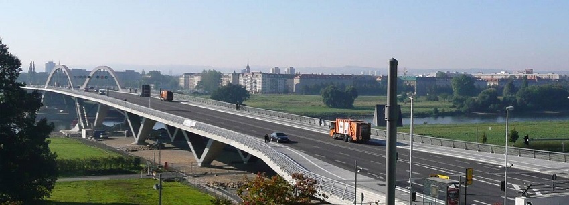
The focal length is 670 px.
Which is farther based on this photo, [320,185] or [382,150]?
[382,150]

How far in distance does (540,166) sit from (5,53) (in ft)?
122

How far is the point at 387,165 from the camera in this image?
11297 mm

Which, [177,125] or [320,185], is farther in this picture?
[177,125]

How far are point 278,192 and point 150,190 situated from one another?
84.8ft

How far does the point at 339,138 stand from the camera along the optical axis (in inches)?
2496

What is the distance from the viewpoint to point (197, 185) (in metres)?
52.3

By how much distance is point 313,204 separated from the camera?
112 feet

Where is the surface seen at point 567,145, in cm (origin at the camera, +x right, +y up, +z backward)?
(3140, -476, -7425)

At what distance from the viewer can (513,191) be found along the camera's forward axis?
1377 inches

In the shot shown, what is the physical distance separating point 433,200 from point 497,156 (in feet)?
78.3

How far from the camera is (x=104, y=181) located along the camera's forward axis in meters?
55.9

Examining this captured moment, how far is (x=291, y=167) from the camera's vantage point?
39844 mm

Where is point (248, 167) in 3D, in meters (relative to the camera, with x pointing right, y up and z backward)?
(-3.48, -6.26, -63.78)

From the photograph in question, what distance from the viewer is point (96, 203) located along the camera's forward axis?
144 ft

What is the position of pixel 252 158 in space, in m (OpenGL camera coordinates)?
(-3.14, -5.55, -66.06)

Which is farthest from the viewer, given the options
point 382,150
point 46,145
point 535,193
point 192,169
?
point 192,169

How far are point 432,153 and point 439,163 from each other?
19.8ft

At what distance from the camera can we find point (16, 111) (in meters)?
43.5

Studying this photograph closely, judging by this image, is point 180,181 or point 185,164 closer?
point 180,181

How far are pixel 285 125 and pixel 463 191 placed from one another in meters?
45.4

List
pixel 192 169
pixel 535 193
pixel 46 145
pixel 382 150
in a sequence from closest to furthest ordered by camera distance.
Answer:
pixel 535 193 → pixel 46 145 → pixel 382 150 → pixel 192 169

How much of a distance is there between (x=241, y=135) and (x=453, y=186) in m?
26.6
